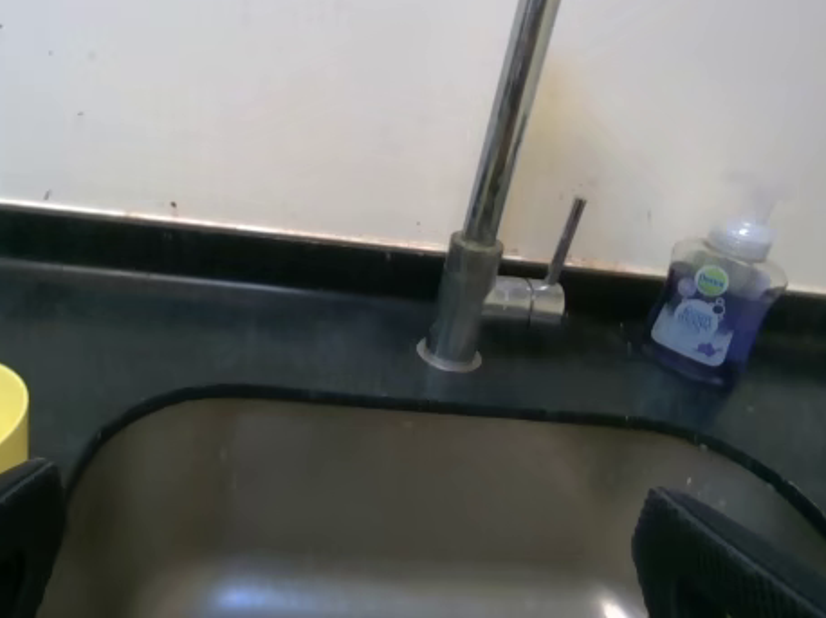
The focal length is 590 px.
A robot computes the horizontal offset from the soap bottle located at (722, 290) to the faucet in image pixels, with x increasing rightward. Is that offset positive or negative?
negative
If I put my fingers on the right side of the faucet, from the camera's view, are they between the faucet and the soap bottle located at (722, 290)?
yes
